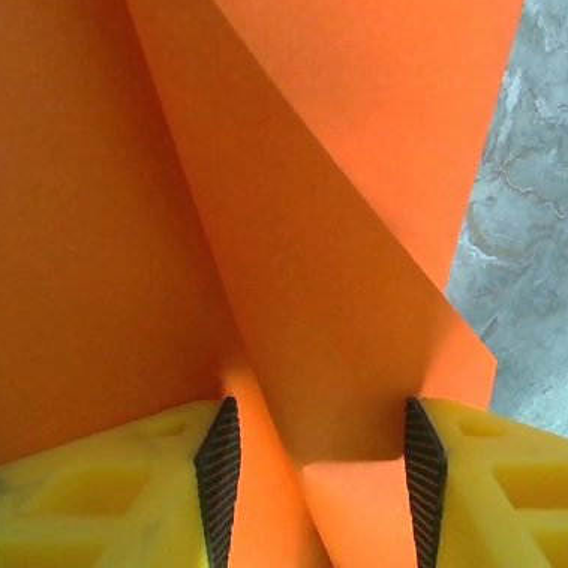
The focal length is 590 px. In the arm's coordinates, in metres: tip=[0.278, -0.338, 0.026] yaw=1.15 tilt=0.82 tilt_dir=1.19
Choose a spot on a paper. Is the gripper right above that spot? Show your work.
Paper: at (276, 147)
Where the gripper would land: (310, 423)
Error right in the image ≈ -0.005 m
Error up in the image ≈ 0.047 m
Image right, in the arm's axes = (cos(yaw), sin(yaw)) = (cos(1.15), sin(1.15)) = (0.408, 0.913)
Image up, in the arm's axes = (-sin(yaw), cos(yaw)) = (-0.913, 0.408)
Move = error right × image right + error up × image up = -0.005 × (0.408, 0.913) + 0.047 × (-0.913, 0.408) = (-0.045, 0.015) m
Goal = tip + move = (0.278, -0.338) + (-0.045, 0.015) = (0.233, -0.323) m
Length of the move = √((-0.045)² + 0.015²) = 0.047 m
Lined up (within 0.02 m)? 0.047 ≥ 0.02, so no
